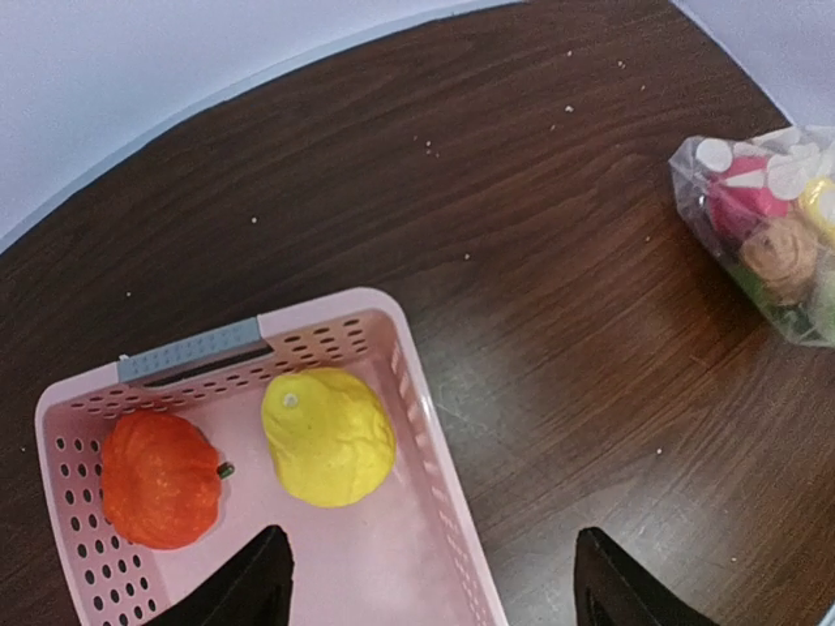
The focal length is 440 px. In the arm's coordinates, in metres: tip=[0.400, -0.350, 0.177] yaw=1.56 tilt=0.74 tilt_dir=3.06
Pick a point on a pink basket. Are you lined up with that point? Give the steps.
Pink basket: pixel (395, 557)
Where the gripper would land if lowered vertically: (416, 498)
Error right in the picture ≈ -0.012 m
Error up in the picture ≈ -0.037 m
Picture right, in the arm's axes = (cos(yaw), sin(yaw)) = (cos(1.56), sin(1.56)) = (0.011, 1.000)
Picture up, in the arm's axes = (-sin(yaw), cos(yaw)) = (-1.000, 0.011)
Move = error right × picture right + error up × picture up = -0.012 × (0.011, 1.000) + (-0.037) × (-1.000, 0.011) = (0.037, -0.012) m
New position = tip + move = (0.400, -0.350) + (0.037, -0.012) = (0.437, -0.362) m
Distance to move = √(0.037² + (-0.012)²) = 0.039 m
Lined up (within 0.02 m)? 0.039 ≥ 0.02, so no
